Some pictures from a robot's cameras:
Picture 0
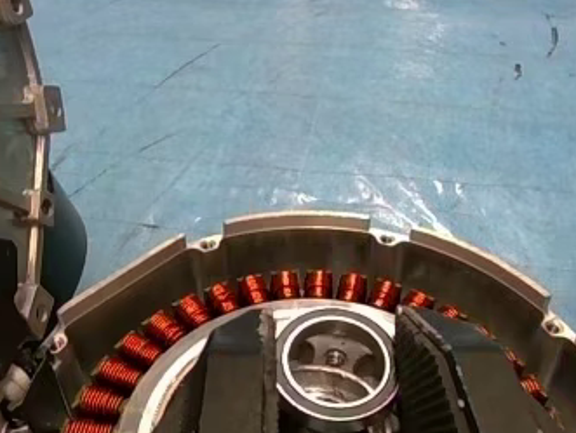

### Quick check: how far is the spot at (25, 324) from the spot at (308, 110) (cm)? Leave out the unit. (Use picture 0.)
14.9

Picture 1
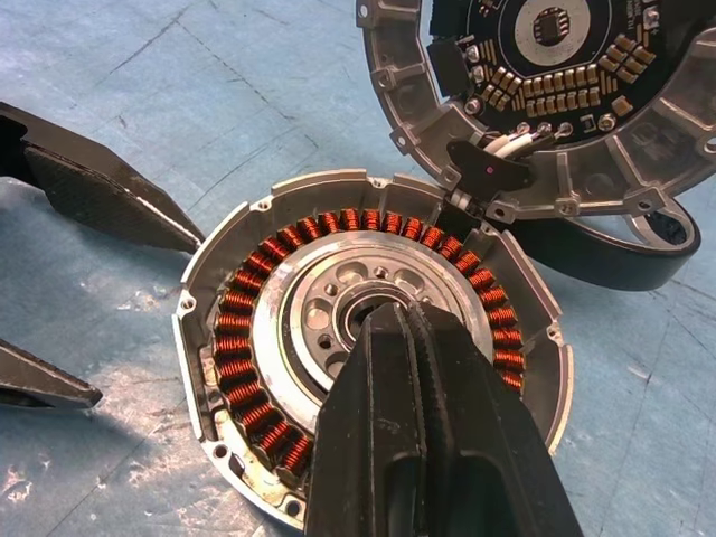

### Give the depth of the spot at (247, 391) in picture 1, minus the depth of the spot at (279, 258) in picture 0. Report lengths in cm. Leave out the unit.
-3.7

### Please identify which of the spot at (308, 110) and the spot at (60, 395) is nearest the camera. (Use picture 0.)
spot at (60, 395)

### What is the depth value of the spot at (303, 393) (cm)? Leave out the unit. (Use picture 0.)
9.6

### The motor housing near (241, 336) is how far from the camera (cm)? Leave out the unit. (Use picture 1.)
10.7

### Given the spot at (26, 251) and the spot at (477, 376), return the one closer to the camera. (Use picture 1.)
spot at (477, 376)

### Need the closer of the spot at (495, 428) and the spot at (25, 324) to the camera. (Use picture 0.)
spot at (495, 428)

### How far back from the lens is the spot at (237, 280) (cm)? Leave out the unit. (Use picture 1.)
11.4

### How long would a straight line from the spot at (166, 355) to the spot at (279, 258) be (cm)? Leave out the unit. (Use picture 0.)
3.2

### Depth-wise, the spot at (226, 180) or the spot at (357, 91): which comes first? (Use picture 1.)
spot at (226, 180)

